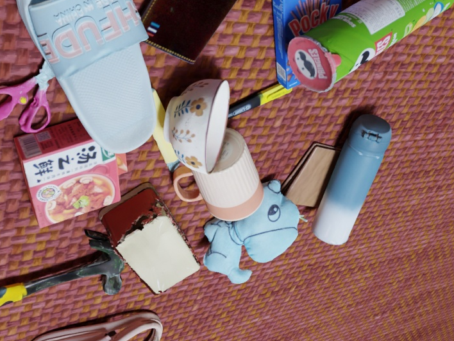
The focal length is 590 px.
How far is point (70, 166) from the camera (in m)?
0.662
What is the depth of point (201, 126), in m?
0.669
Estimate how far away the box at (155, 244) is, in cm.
81.4
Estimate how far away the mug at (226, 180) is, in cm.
78.9
